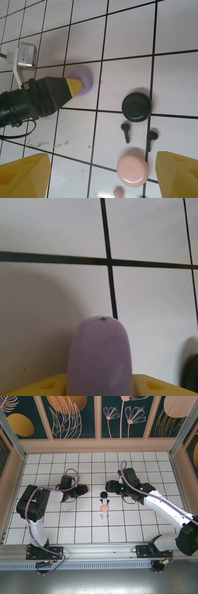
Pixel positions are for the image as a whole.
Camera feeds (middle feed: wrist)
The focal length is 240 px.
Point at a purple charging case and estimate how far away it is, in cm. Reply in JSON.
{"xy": [99, 357], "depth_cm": 7.1}
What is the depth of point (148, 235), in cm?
15.6
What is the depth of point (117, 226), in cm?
13.5
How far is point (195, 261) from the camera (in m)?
0.204
